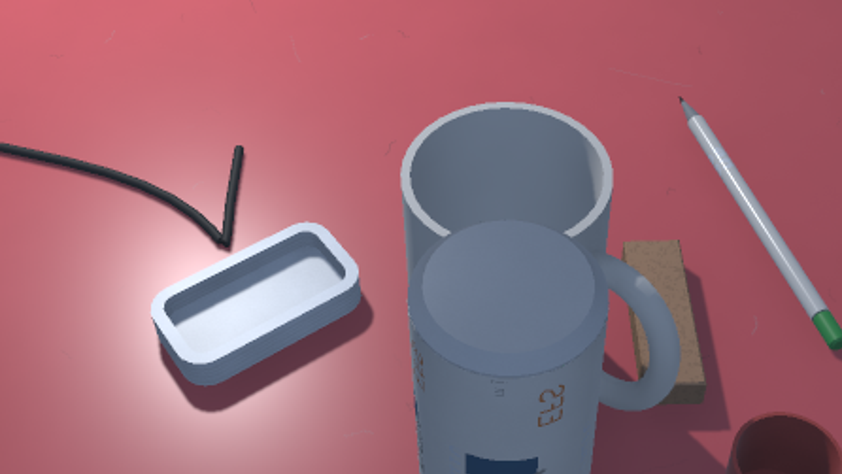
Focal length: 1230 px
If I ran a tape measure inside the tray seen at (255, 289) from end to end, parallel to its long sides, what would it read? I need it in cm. 6.7
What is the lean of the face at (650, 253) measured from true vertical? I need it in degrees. 90
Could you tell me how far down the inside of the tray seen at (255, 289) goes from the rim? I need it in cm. 0.9
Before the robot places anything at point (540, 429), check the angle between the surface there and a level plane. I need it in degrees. 90
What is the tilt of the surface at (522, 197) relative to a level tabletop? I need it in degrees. 90
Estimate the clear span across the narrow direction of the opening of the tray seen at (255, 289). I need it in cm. 3.2
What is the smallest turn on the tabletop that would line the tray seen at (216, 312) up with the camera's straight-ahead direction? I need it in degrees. 58
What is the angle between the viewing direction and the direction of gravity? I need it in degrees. 42
